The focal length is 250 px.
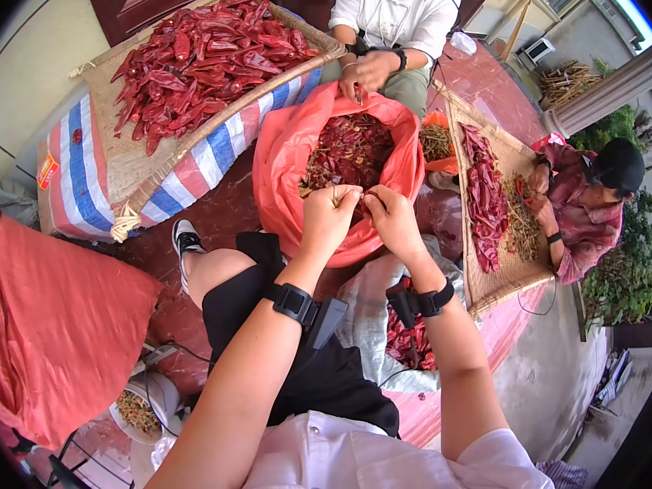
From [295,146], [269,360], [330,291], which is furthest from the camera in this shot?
[330,291]

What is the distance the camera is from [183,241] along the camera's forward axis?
2.105 ft

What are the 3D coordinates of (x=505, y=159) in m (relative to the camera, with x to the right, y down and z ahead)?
(0.642, -0.302, 0.691)

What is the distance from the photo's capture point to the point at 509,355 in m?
2.059

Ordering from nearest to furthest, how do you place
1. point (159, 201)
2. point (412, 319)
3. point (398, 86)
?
point (412, 319) → point (159, 201) → point (398, 86)

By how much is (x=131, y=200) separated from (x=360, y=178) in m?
0.542

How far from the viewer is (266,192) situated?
0.516 metres

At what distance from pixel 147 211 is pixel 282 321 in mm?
504

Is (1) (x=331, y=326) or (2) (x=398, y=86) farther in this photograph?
(2) (x=398, y=86)

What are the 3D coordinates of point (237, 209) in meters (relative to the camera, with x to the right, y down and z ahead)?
(-0.350, -0.137, 0.941)

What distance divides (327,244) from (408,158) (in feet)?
1.151

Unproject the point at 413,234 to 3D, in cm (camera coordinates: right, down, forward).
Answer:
(12.0, -1.3, 32.7)

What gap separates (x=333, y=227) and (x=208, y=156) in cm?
38.7

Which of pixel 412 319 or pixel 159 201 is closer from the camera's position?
pixel 412 319

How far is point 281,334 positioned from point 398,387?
2.046 ft

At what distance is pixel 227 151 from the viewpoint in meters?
0.549

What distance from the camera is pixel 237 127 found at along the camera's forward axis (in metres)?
0.539

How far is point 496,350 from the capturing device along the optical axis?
1585mm

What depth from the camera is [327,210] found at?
32.8 centimetres

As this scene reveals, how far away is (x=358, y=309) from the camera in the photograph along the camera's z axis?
0.729 m

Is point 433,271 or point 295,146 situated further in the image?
point 295,146

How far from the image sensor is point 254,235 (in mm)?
494

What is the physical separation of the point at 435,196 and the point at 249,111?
94.6 centimetres
